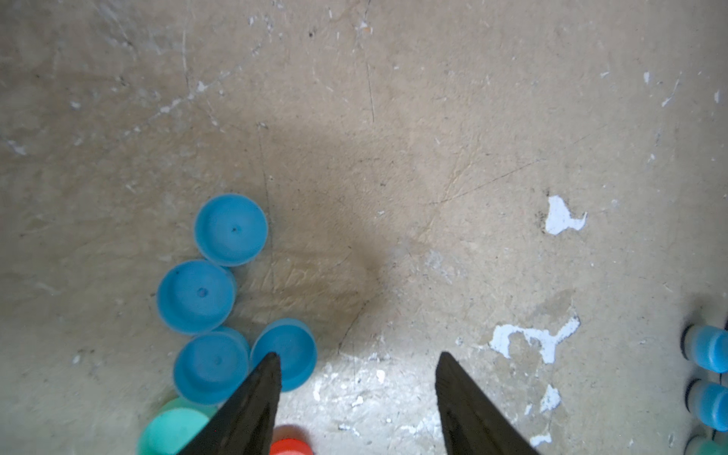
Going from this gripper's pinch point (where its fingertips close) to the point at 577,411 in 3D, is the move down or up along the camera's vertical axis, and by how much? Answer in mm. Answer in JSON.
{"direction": "down", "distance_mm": 54}

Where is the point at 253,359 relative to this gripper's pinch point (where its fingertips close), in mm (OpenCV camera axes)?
(-43, 0, 6)

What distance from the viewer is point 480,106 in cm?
13.4

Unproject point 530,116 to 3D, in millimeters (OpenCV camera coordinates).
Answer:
(95, -56, 142)

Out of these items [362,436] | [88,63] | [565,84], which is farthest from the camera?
[565,84]

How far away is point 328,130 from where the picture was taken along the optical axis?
4.53 inches

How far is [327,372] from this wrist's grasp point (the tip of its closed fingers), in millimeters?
28

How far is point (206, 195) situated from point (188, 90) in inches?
1.56

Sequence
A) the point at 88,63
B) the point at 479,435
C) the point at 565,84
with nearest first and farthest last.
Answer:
the point at 479,435
the point at 88,63
the point at 565,84

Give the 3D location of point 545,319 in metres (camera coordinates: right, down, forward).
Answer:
(0.105, 0.051, 0.145)

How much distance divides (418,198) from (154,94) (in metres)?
0.12

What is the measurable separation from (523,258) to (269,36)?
0.16m

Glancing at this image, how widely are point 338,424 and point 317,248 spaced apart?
0.08 meters

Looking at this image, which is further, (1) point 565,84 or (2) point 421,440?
(1) point 565,84

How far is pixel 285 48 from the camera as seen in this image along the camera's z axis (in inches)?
4.35

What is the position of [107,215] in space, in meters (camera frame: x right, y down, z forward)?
(-0.095, -0.003, 0.095)

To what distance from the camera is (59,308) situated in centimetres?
9.2

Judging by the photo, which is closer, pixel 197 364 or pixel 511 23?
pixel 197 364

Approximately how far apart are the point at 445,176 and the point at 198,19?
124 millimetres

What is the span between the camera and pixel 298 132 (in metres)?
0.11

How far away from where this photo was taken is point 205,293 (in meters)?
0.10

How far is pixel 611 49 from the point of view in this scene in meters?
0.16

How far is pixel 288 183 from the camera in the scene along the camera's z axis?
0.364 feet

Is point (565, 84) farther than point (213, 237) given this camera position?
Yes

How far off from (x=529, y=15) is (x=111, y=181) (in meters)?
0.21

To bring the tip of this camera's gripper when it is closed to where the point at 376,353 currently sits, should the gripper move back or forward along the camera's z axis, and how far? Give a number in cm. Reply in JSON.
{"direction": "forward", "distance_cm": 2.6}

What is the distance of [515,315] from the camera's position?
140 mm
